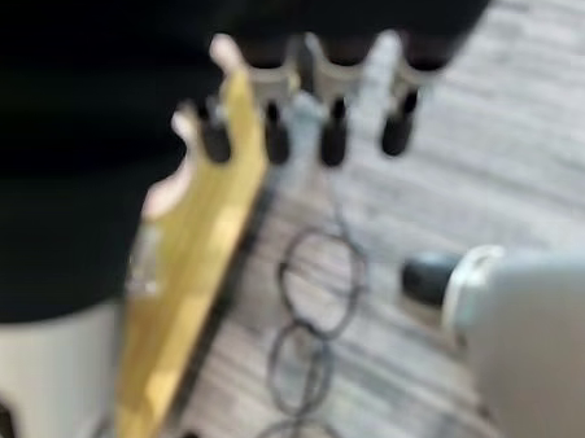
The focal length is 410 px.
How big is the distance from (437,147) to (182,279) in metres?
0.371

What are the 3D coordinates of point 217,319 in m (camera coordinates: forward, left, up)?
(0.608, 0.111, -0.149)

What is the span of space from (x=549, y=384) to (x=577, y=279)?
0.035 meters

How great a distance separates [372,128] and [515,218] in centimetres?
21.4

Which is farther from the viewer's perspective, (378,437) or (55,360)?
(378,437)

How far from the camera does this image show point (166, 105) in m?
0.063

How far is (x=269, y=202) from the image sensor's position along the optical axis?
595 millimetres

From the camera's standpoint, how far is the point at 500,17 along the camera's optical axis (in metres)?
0.519

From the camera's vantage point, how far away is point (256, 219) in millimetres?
599

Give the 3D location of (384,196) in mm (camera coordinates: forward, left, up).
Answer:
(548, -125, 31)

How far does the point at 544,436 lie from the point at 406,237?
0.415 meters

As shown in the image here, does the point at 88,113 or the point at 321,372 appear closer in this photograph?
the point at 88,113

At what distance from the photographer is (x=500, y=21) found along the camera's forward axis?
519 mm

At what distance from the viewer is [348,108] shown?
150 millimetres

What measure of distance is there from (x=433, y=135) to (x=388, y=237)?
14.7 centimetres

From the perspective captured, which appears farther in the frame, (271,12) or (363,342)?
(363,342)

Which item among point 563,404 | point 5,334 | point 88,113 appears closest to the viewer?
point 88,113

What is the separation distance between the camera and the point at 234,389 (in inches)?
23.34

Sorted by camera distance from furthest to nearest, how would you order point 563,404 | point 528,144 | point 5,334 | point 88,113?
point 528,144 > point 563,404 > point 5,334 > point 88,113

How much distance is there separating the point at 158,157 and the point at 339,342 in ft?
1.721

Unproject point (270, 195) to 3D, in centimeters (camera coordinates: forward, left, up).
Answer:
(59.5, 3.2, 3.5)

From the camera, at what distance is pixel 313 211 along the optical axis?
0.576 m

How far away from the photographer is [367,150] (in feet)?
1.833
